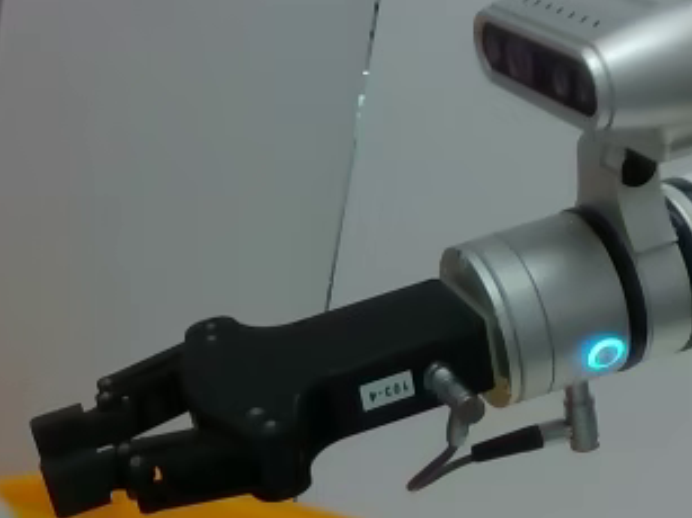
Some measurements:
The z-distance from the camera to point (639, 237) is 473 mm.
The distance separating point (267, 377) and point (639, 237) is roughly 134 mm.
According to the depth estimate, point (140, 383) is 474 mm from the camera.
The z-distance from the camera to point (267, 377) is 456 mm.
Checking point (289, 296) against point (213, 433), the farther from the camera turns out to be point (289, 296).
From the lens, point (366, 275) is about 971 mm away.
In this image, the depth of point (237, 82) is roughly 810 mm.
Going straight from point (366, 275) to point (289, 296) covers 73 mm.
